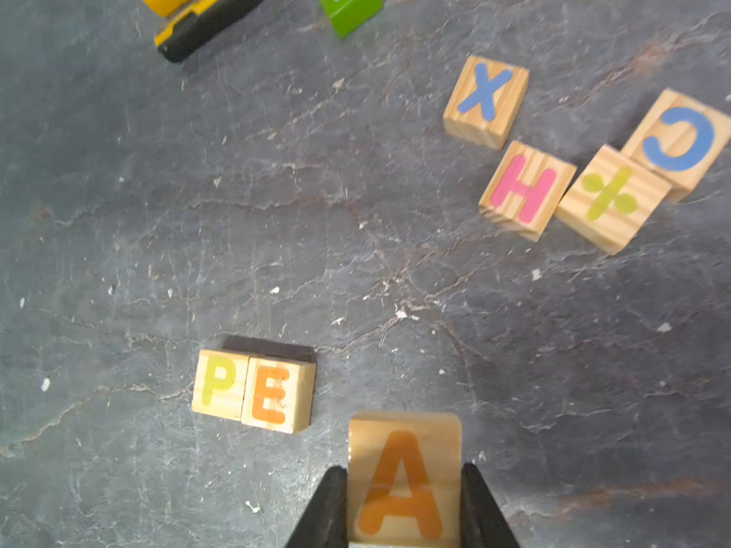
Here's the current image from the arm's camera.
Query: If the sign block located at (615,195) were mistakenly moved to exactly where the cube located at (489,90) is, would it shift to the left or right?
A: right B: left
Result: B
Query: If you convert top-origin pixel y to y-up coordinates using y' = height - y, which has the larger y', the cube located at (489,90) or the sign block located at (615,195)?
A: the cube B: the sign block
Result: A
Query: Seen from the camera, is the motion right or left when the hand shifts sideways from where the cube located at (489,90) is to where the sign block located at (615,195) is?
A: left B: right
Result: B
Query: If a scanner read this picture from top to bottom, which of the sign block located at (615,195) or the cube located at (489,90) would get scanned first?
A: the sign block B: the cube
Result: B
